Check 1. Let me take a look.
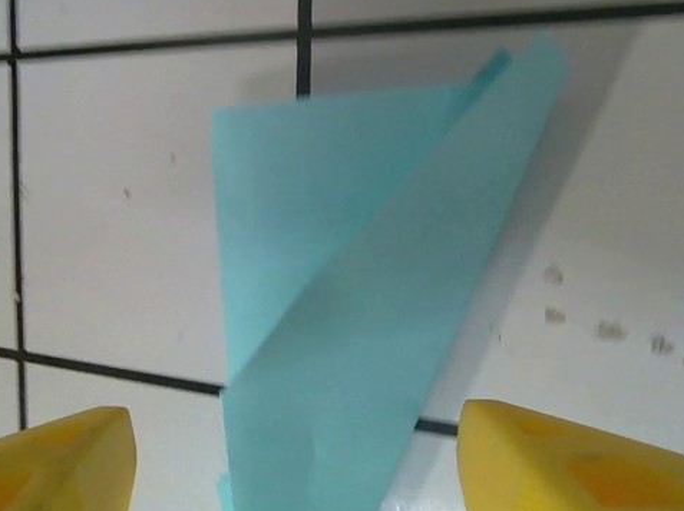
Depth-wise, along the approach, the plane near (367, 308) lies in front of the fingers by 0.049 m.
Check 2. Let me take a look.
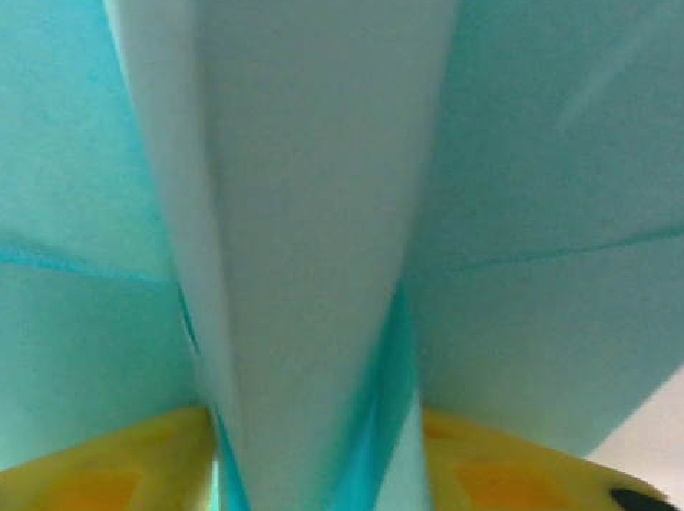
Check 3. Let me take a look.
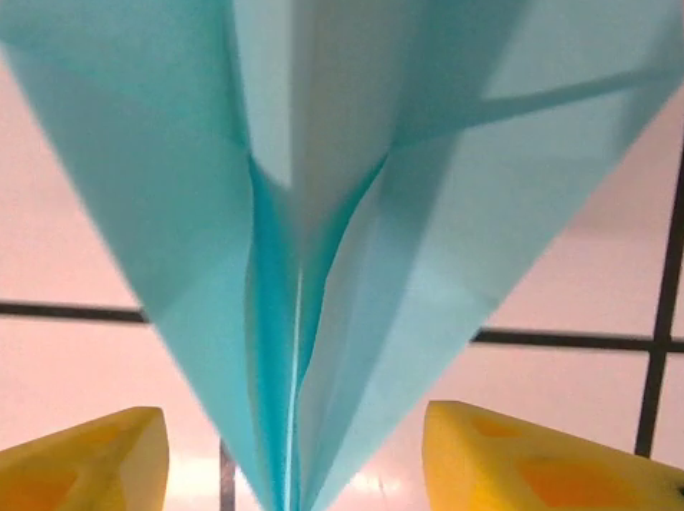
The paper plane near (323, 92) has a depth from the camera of 0.110 m.
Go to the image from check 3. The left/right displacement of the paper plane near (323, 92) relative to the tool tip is 0.006 m to the right.
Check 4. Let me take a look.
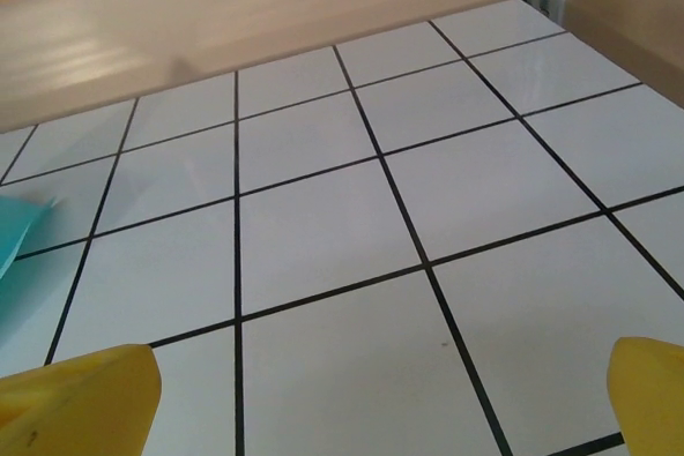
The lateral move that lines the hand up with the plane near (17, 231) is 0.231 m to the left.
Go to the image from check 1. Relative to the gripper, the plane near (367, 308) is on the right.
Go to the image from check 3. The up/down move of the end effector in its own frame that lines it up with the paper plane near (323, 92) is 0.047 m up.
